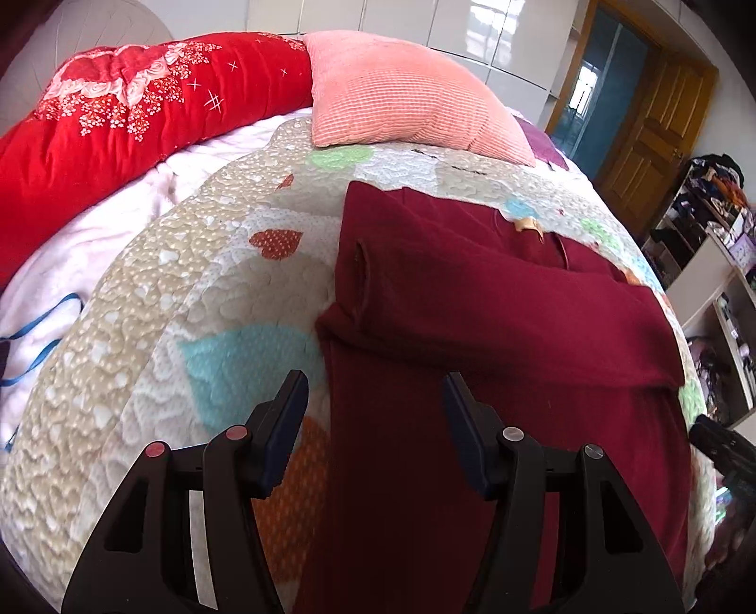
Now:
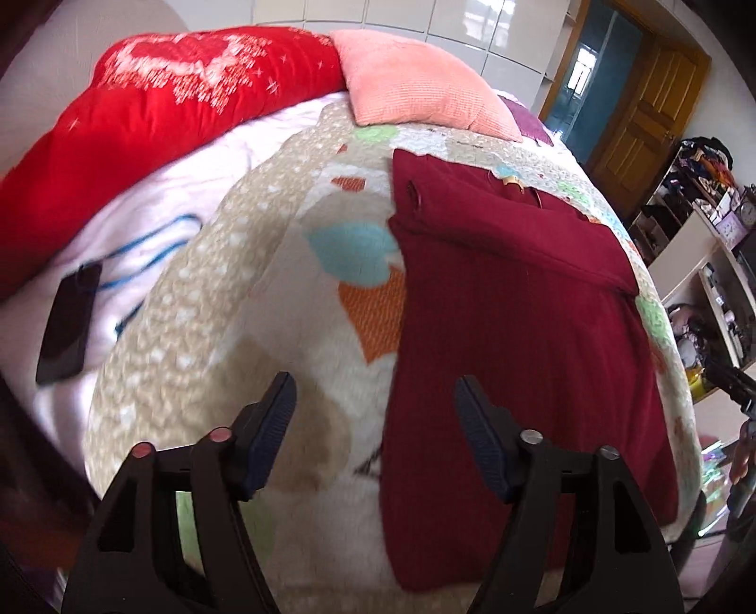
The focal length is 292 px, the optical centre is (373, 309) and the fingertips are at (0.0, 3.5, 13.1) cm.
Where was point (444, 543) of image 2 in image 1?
out of view
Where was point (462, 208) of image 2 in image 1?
[453, 289]
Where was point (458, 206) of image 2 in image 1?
[445, 285]
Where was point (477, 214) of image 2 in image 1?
[480, 299]
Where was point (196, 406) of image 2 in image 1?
out of view
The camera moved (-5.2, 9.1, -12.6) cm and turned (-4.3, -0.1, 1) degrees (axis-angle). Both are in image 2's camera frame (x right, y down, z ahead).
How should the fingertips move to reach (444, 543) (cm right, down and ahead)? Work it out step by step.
Same point in image 1: out of view, so can't triangulate
Estimated depth: about 14.4 cm
Right of the camera: about 4.7 cm
Down from the camera: about 15.7 cm
Offset = (right, down, depth) - fingertips = (4.7, 15.7, 14.4) - (0.0, 3.5, 13.1) = (4.7, 12.2, 1.3) cm
Between the fingers? no
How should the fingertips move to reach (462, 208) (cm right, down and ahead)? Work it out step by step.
Same point in image 1: (453, 289)
Lens distortion: too large to triangulate
Estimated depth: about 31.0 cm
Right of the camera: about 10.2 cm
Down from the camera: about -11.6 cm
Offset = (right, down, depth) - fingertips = (10.2, -11.6, 31.0) - (0.0, 3.5, 13.1) = (10.2, -15.1, 17.9) cm
Between the fingers? no
